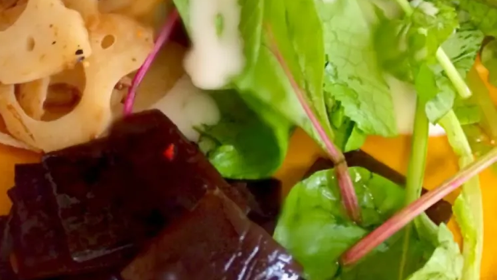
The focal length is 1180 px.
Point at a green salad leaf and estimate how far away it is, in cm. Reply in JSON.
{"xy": [295, 17], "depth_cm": 23.5}
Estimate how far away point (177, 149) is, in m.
0.226
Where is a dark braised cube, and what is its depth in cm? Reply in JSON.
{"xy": [106, 197], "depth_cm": 22.2}
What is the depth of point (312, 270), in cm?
22.5
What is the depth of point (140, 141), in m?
0.228
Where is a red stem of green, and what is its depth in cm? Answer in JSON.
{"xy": [323, 138], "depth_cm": 23.7}
